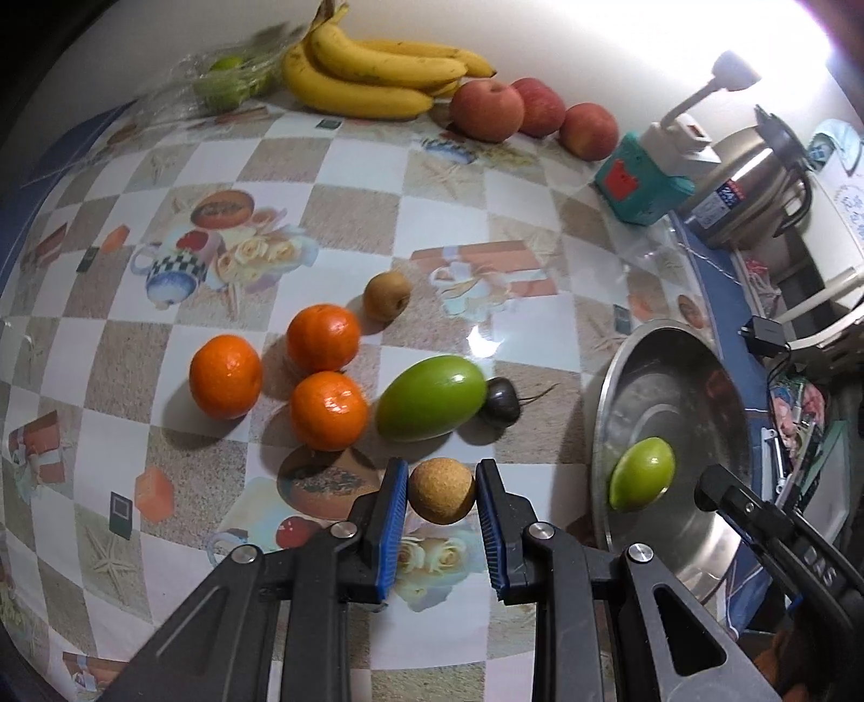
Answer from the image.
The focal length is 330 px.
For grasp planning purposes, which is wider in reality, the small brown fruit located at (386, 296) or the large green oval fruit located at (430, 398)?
the large green oval fruit
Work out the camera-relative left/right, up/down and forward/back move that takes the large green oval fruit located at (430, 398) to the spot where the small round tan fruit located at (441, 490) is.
0.2 inches right; 1.1 inches down; 1.6 inches back
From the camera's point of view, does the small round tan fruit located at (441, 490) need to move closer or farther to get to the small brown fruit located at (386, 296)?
farther
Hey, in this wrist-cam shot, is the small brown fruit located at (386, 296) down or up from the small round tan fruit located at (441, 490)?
up
